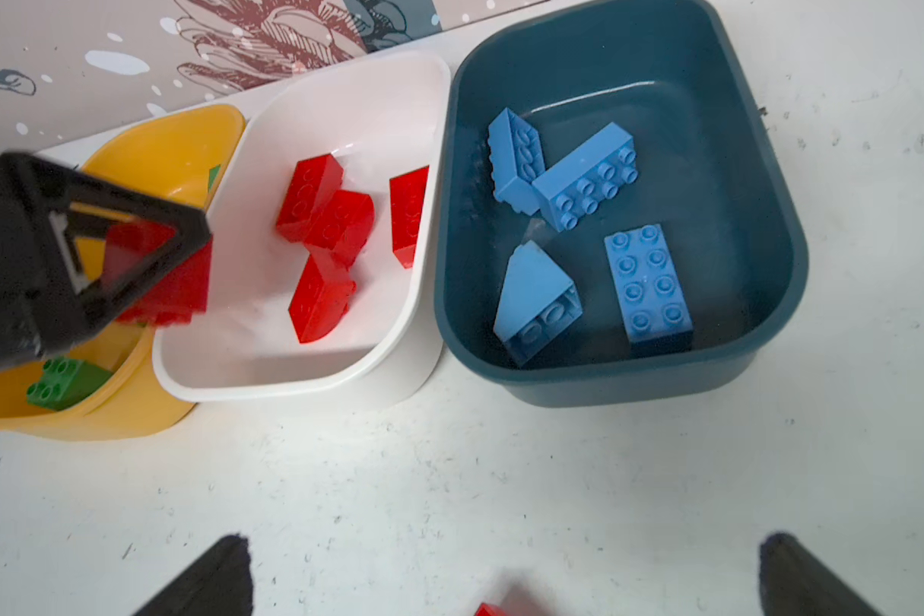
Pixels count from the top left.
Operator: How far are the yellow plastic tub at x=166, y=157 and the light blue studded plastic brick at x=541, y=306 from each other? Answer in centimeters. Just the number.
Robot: 38.1
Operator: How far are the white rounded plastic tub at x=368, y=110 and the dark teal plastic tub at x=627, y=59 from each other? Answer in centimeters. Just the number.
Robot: 20.1
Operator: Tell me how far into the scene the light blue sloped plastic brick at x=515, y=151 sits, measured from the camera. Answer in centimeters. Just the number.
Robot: 33.3
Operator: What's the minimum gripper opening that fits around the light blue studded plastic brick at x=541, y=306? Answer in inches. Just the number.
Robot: 1.8
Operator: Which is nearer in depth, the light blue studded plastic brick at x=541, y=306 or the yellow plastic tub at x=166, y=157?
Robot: light blue studded plastic brick
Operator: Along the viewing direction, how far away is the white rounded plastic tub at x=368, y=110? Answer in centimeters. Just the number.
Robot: 40.7
